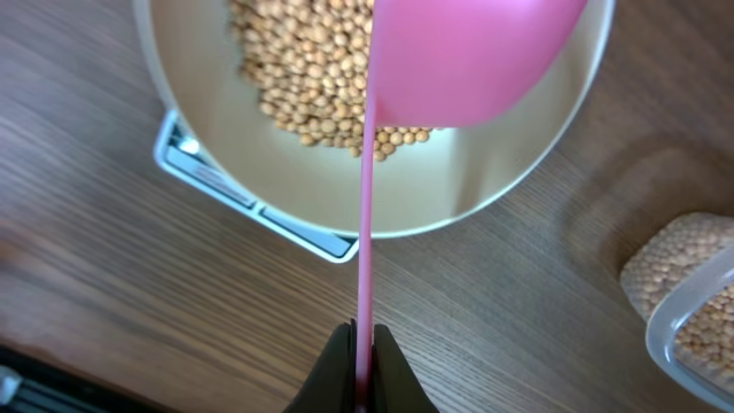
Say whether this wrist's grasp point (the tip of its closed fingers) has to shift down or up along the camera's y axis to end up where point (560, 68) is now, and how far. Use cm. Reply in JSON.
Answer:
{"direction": "up", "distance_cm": 9.0}

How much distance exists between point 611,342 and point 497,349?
9.8 cm

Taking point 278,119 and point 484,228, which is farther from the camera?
point 484,228

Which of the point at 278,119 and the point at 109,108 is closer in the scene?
the point at 278,119

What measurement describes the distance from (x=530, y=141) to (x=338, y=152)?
9.9cm

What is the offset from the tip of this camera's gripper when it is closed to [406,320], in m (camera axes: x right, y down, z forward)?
(0.037, 0.061, 0.218)

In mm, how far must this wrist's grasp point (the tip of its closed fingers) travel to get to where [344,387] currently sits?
31

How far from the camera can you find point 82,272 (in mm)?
301

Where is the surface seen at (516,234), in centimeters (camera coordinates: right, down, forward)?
(11.6, 2.1, 27.9)

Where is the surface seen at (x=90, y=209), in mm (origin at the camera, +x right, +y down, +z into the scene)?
(-206, 2, 279)

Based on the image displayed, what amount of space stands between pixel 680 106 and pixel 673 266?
106 millimetres

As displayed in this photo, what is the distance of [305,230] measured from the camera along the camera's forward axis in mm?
262

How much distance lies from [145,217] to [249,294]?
99mm

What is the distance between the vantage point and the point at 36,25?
230mm

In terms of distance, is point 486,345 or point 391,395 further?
point 486,345

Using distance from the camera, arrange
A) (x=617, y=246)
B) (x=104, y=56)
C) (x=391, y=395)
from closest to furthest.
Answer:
(x=391, y=395)
(x=104, y=56)
(x=617, y=246)

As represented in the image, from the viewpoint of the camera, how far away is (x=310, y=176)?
0.623ft

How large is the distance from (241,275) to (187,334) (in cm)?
8.3

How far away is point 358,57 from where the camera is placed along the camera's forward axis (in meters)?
0.175

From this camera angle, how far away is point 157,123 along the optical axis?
252 mm

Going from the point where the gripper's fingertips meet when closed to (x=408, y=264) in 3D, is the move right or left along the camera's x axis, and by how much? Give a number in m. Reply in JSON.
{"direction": "right", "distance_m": 0.036}

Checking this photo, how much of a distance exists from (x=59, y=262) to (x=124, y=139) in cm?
12.8

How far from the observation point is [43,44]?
0.768ft

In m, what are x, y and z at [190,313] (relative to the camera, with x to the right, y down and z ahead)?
(-0.146, 0.092, 0.315)

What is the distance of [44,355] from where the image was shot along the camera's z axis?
0.338 meters

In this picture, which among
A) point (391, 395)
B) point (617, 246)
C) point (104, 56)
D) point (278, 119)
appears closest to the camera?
point (391, 395)

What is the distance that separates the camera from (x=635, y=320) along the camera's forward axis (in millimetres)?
308
